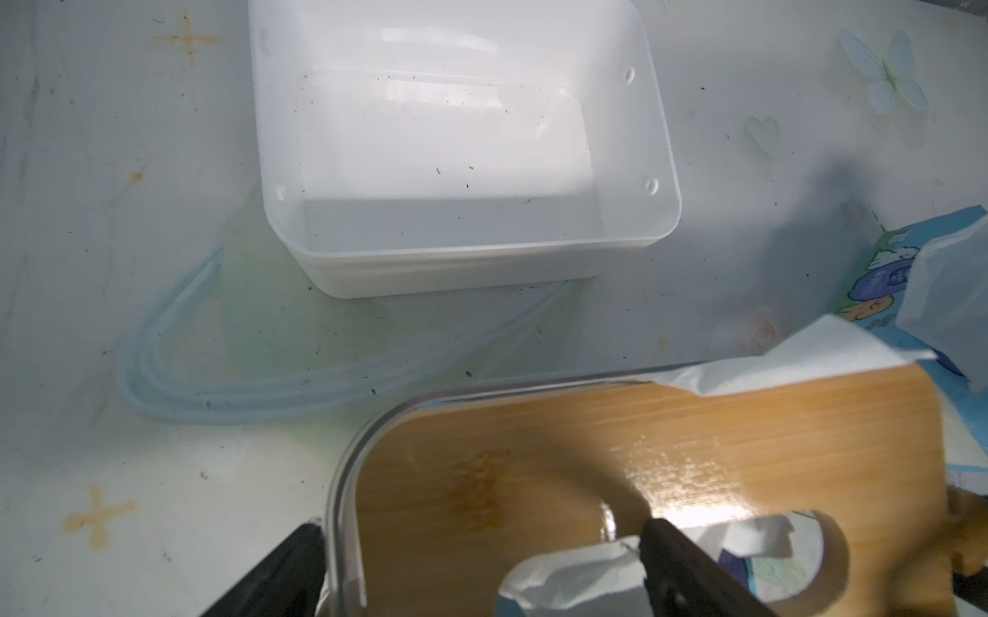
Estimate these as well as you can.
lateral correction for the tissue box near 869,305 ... right
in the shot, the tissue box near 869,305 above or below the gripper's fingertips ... above
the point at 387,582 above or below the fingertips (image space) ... below
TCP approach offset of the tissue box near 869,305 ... 16.1 centimeters
